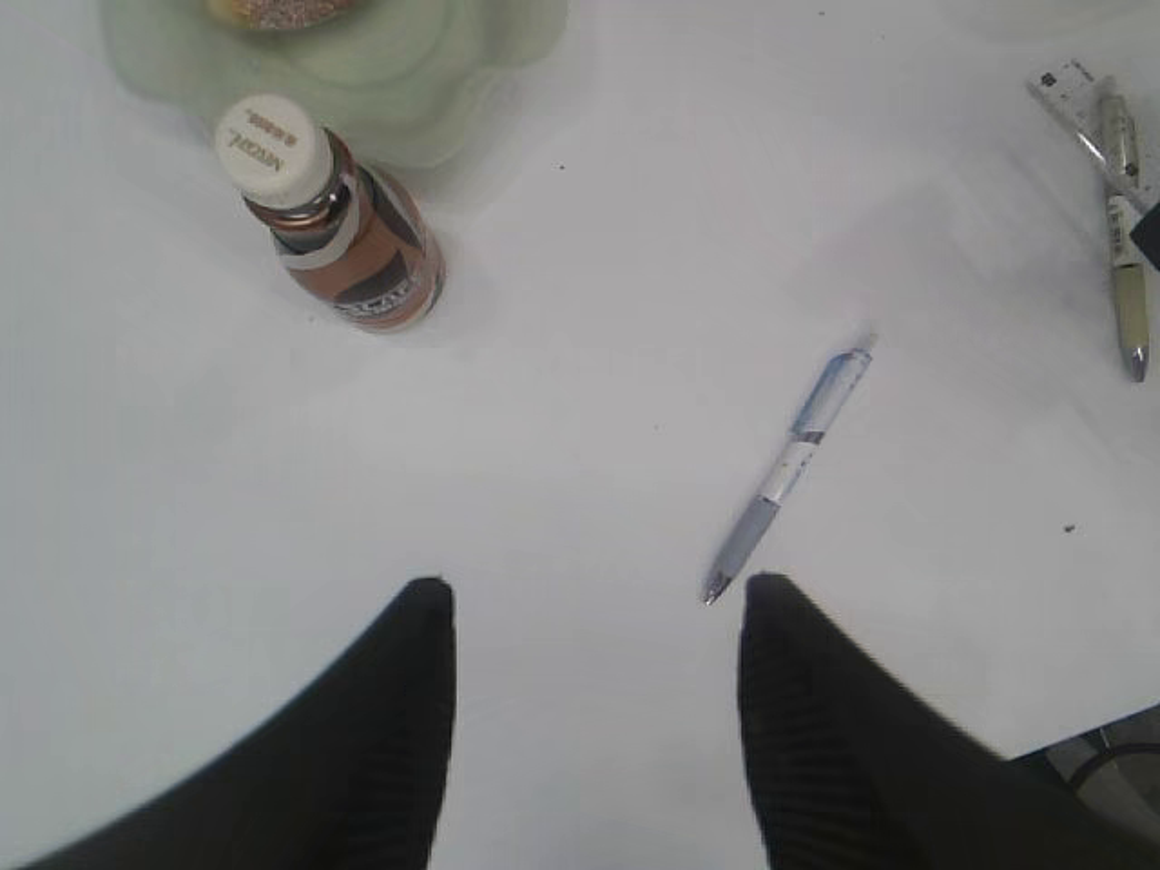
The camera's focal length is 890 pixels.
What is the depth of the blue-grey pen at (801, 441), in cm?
42.3
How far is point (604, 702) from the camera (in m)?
0.412
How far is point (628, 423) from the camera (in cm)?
42.5
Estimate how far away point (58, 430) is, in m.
0.428
